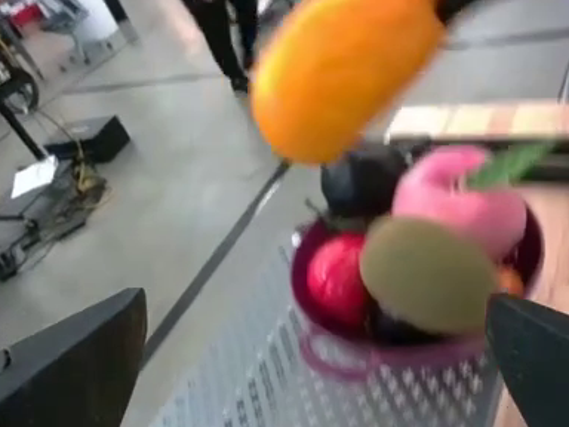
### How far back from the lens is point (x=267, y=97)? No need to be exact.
0.2 metres.

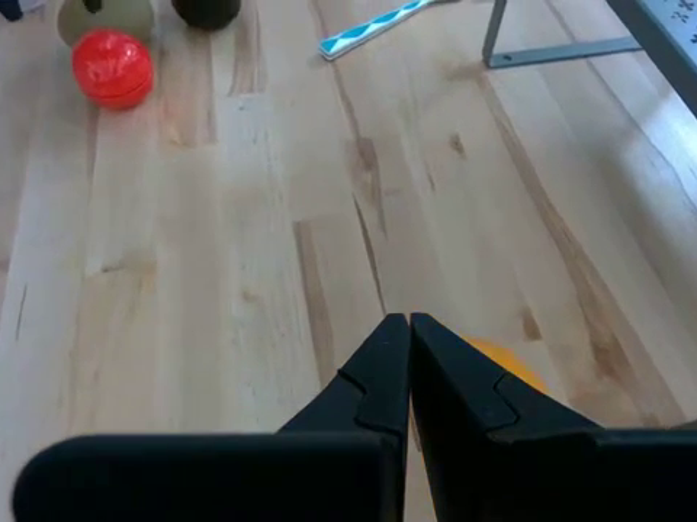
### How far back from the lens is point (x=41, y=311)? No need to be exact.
0.3 metres.

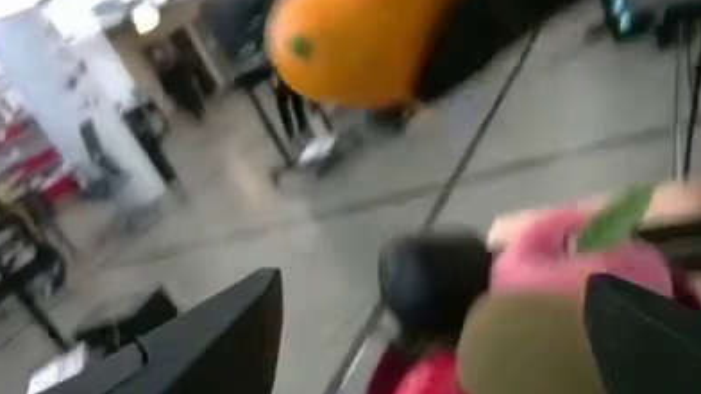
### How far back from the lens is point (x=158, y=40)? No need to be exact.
5.5 metres.

